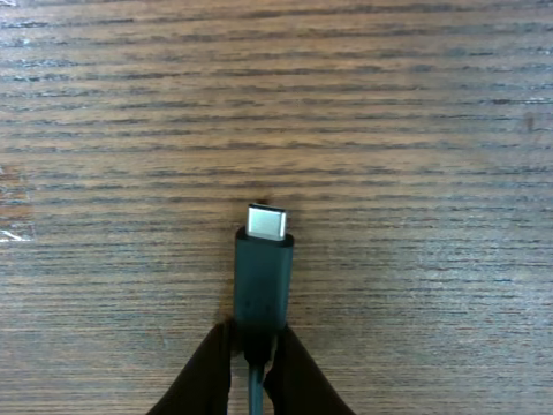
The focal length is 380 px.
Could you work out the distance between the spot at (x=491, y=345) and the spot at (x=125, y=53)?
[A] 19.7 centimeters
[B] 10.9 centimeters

B

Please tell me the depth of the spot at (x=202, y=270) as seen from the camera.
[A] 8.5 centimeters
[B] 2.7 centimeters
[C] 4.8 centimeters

A

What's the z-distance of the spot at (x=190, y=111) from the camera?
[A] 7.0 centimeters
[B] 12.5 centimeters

A

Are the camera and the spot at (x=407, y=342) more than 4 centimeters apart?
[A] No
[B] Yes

B

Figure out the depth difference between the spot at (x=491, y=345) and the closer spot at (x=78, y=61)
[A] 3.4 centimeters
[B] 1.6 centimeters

A

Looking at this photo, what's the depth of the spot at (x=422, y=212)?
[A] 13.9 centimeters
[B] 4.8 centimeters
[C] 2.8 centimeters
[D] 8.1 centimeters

D

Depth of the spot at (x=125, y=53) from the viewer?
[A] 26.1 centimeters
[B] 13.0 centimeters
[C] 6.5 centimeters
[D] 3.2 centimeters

C

